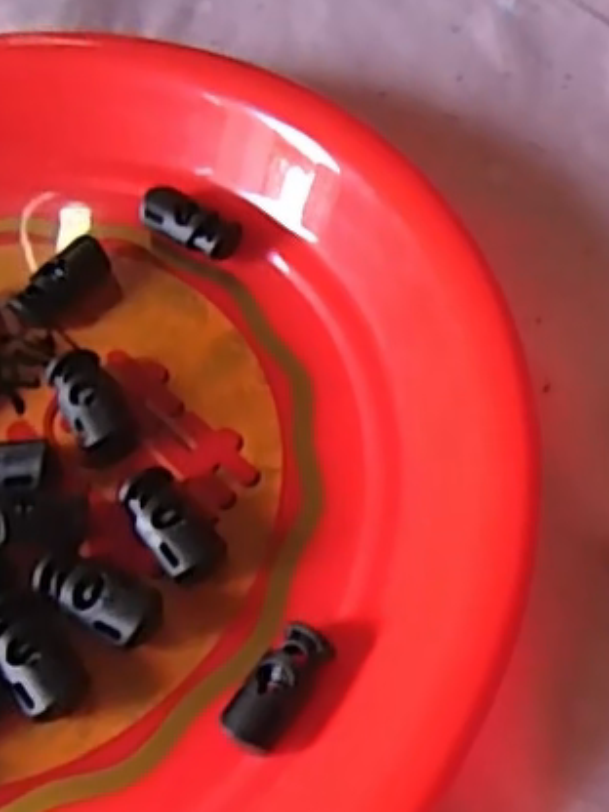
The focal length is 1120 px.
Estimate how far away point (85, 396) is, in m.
0.27
